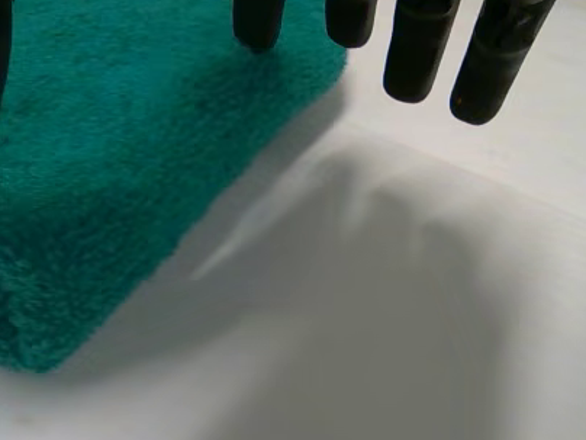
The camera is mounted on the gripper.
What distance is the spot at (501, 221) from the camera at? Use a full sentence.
Measured from the camera, the spot at (501, 221) is 20.7 centimeters away.
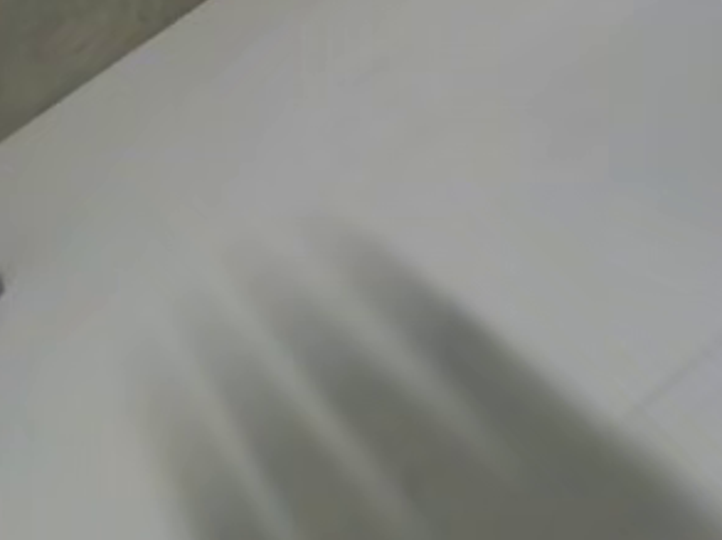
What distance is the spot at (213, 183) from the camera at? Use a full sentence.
Measured from the camera, the spot at (213, 183) is 41.4 centimeters away.
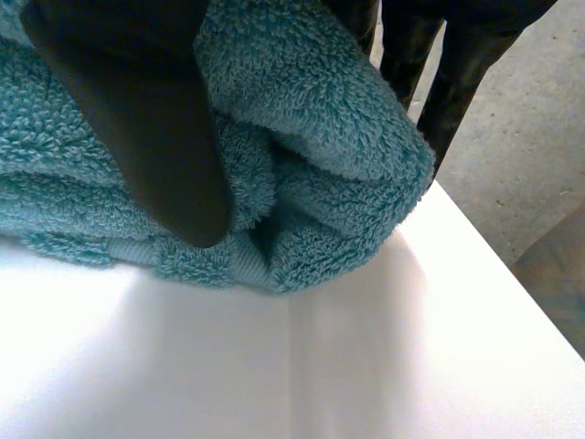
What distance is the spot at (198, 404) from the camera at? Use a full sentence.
Measured from the camera, the spot at (198, 404) is 8.8 centimeters away.
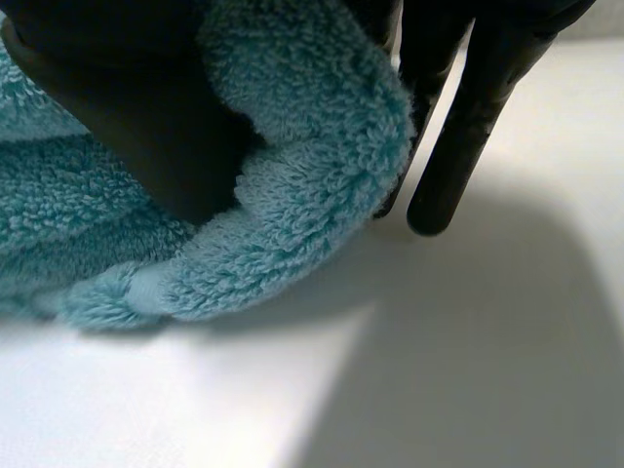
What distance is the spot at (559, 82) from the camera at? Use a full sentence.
Measured from the camera, the spot at (559, 82) is 27.4 centimeters away.
